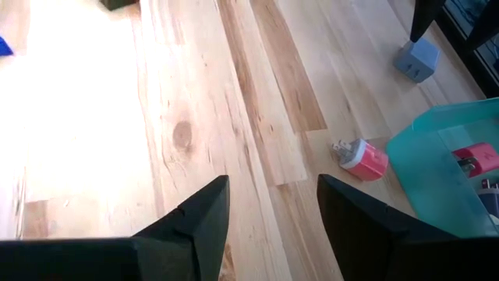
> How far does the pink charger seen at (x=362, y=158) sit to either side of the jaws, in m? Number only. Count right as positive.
+0.091
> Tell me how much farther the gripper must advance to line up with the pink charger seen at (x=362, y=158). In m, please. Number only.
0.121
